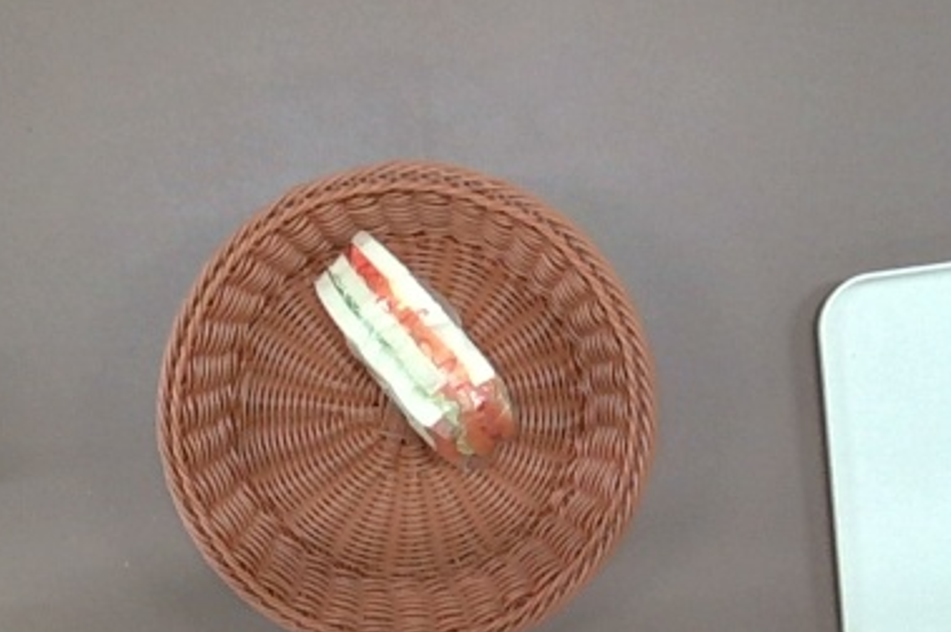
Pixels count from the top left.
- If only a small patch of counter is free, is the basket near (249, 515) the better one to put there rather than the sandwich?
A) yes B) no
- B
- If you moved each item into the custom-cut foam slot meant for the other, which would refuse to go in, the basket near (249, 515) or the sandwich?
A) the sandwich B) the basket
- B
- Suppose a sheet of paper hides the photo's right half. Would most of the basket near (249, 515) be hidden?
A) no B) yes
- A
